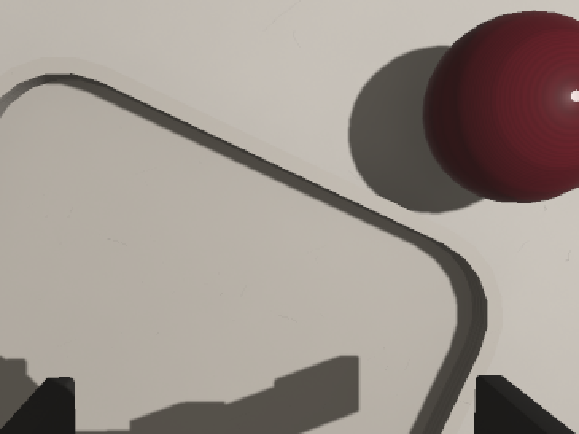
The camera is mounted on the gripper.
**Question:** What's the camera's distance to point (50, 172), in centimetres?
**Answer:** 19.9

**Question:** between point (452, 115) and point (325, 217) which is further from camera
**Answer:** point (325, 217)

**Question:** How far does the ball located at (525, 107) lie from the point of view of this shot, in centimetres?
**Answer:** 16.7

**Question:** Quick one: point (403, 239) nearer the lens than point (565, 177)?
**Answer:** No

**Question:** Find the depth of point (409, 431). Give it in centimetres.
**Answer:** 22.0

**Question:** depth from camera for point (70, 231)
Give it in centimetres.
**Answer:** 20.0

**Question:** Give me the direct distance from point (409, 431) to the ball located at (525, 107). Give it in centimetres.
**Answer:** 11.8

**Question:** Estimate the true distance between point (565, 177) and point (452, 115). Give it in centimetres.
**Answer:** 3.5

